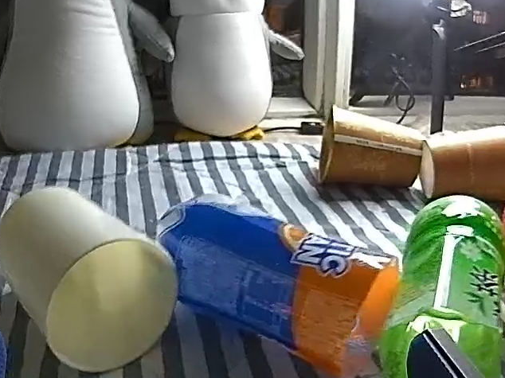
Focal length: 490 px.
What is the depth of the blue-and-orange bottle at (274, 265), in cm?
23.9
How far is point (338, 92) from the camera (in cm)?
61.5
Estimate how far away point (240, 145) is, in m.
0.490
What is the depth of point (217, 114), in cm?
53.9
